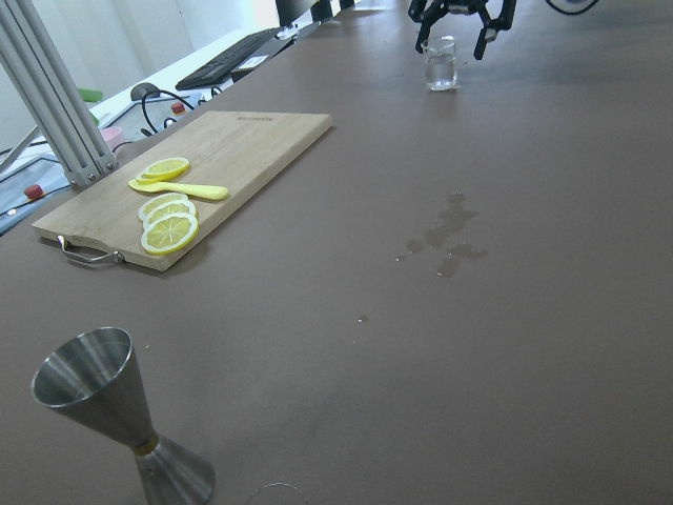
Question: Quick one: depth of the spot at (213, 458), in inches?
Answer: Along the camera's viewing axis, the spot at (213, 458) is 12.1 in out.

Question: What distance is there between the spot at (179, 46) and the spot at (656, 86), in inches?
Answer: The spot at (179, 46) and the spot at (656, 86) are 94.3 in apart.

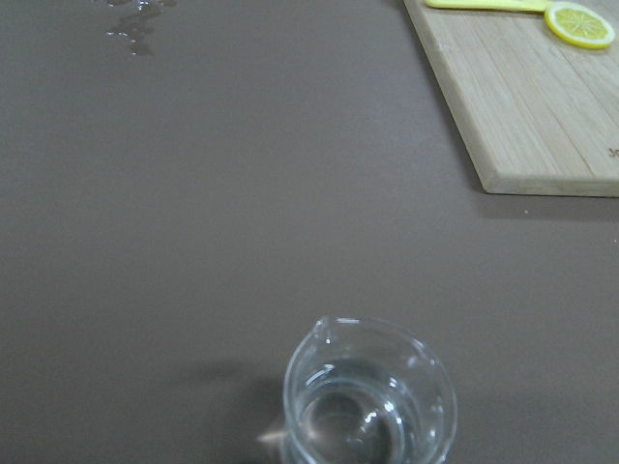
Question: Quick one: depth of the spot at (349, 299), in inches?
Answer: Along the camera's viewing axis, the spot at (349, 299) is 8.6 in out.

Question: What distance is there between the spot at (349, 299) and the spot at (490, 147), in inches?
Answer: The spot at (349, 299) and the spot at (490, 147) are 5.5 in apart.

